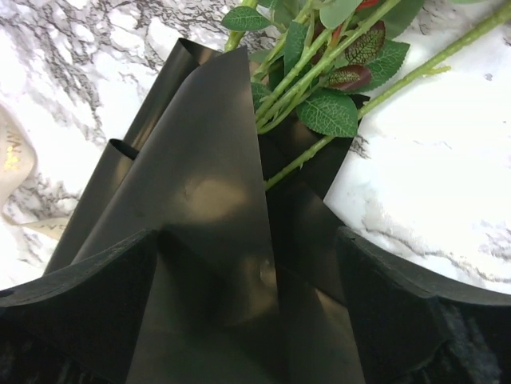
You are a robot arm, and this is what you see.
Swinging the camera to the left, is the cream ribbon @ [17, 152] lost from view earlier or later than the middle of the current shot?
Answer:
later
If the photo is trimmed a little at a time from the top, which of the cream ribbon @ [17, 152] or the marble @ [82, 60] gets cut off first?
Answer:
the marble
If we cropped this photo down to only its left half, would the cream ribbon @ [17, 152] still be in it?
Answer:
yes
